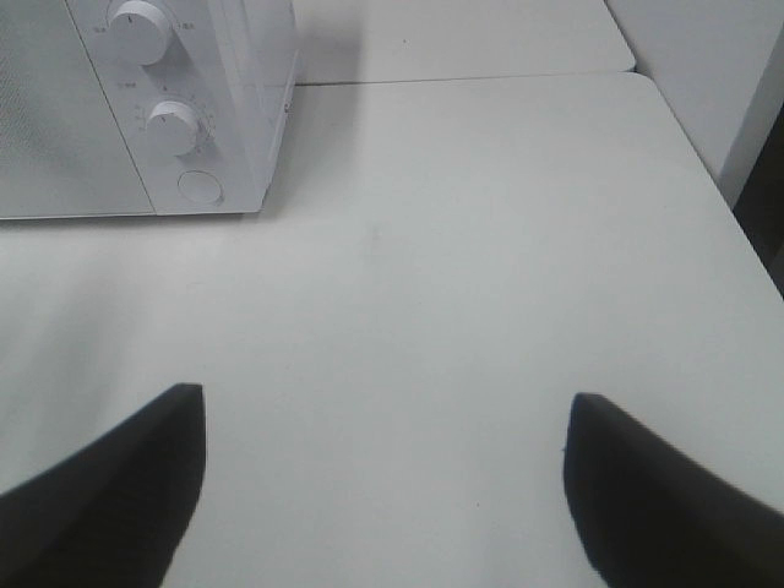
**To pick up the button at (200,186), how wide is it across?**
about 0.034 meters

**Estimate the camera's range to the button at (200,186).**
about 0.508 meters

